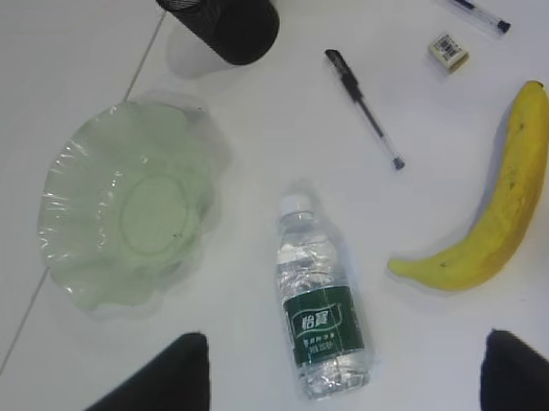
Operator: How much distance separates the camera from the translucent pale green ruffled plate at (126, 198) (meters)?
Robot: Approximately 0.589m.
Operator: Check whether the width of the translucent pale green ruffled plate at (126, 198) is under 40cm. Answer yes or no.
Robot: Yes
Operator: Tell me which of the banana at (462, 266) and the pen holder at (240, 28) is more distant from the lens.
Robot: The more distant is the pen holder.
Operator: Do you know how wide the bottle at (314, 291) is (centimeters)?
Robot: I'd put it at 5.9cm.
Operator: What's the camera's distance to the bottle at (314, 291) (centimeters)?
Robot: Approximately 42.5cm.
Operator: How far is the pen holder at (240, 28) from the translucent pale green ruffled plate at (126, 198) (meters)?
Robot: About 0.231m, straight-line.
